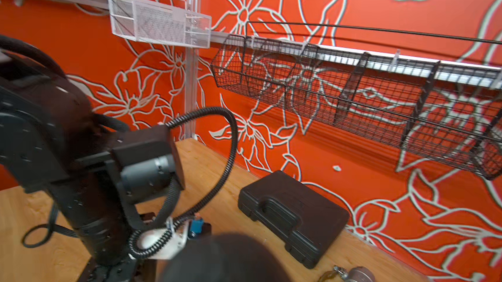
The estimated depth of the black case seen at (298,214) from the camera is 18.6in.
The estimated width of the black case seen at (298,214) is 9.1in.
